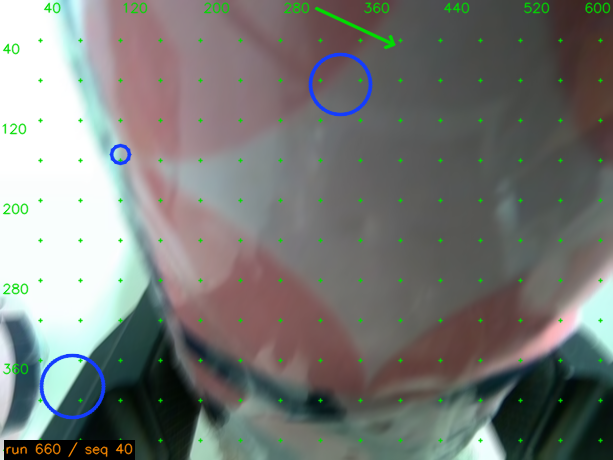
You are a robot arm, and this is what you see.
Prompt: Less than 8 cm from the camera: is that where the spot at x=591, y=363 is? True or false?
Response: True.

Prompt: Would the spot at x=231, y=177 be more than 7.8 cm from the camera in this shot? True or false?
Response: False.

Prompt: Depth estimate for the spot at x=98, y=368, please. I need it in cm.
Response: 6.2 cm.

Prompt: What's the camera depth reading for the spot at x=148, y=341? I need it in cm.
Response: 6.6 cm.

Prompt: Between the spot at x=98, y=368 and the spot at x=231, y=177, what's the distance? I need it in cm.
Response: 4.0 cm.

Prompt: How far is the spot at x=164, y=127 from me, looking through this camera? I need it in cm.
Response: 5.3 cm.

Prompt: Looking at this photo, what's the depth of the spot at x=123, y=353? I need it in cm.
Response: 6.4 cm.

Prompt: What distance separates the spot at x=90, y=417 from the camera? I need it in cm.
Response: 5.8 cm.

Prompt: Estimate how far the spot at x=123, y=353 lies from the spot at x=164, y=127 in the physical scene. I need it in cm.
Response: 3.9 cm.

